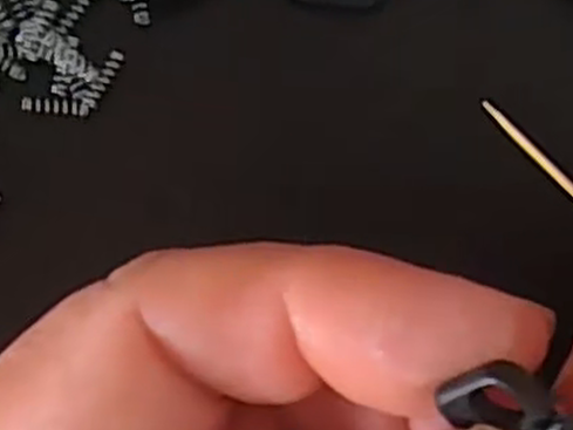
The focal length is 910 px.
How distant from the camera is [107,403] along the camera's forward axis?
9.2cm

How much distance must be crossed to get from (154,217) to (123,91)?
0.077 ft

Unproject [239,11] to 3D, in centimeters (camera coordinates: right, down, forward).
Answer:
(-0.9, -3.8, 16.9)

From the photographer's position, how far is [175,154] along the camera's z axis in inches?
6.71

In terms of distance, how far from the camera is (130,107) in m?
0.17

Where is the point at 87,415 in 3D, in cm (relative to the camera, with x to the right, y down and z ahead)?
(-1.9, 2.0, 9.1)

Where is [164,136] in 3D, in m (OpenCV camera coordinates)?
(-0.022, -0.014, 0.170)

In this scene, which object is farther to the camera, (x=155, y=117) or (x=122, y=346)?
(x=155, y=117)

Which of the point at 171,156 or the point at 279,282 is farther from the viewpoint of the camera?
the point at 171,156

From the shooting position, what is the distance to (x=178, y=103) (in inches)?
6.68

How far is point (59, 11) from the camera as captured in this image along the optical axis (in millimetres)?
166

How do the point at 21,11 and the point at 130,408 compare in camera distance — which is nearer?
the point at 130,408

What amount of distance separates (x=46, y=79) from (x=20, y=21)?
11 millimetres

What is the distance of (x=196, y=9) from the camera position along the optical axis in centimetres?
16.9

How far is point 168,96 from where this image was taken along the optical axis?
16.9 centimetres

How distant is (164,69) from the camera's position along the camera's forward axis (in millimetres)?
169

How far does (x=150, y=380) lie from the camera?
9.3 centimetres
